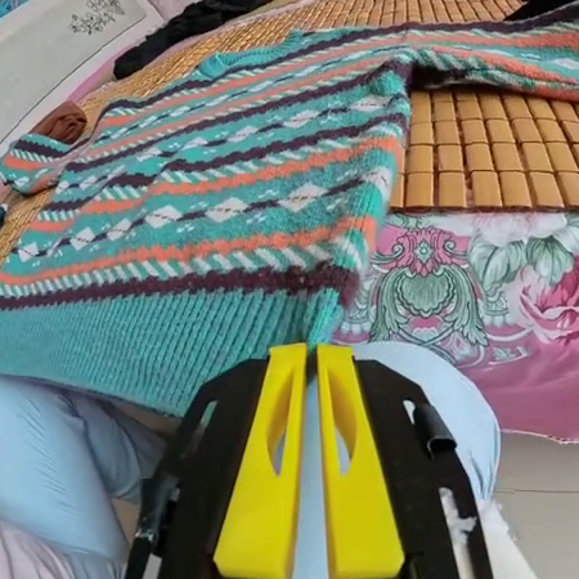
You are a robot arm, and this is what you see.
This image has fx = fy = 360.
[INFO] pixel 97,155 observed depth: 629 mm
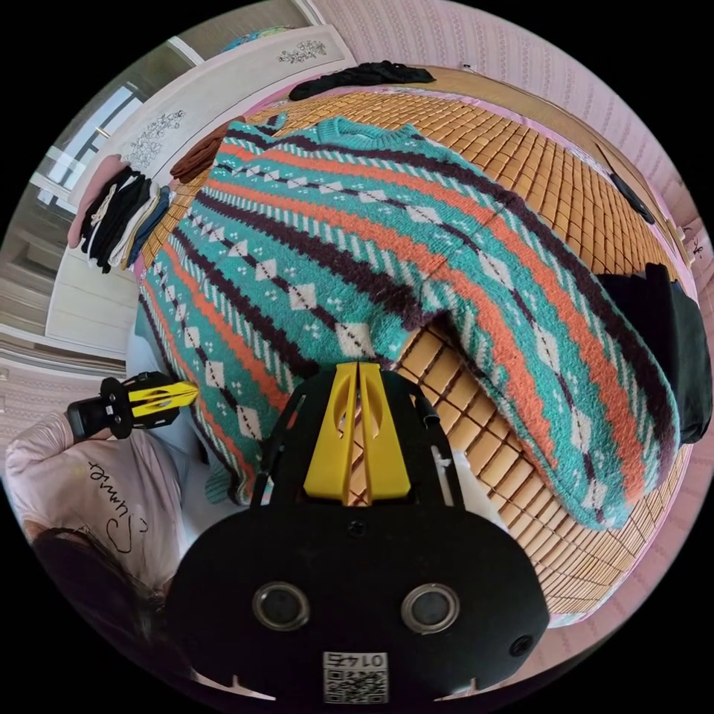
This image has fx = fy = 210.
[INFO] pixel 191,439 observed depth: 495 mm
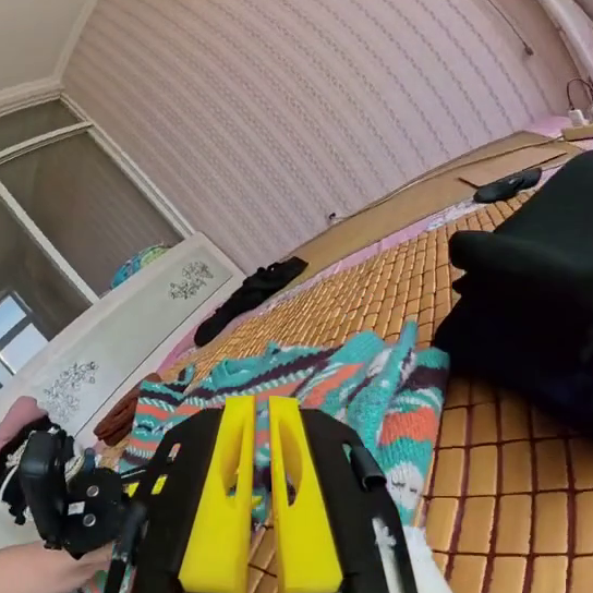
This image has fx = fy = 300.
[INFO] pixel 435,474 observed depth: 182 mm
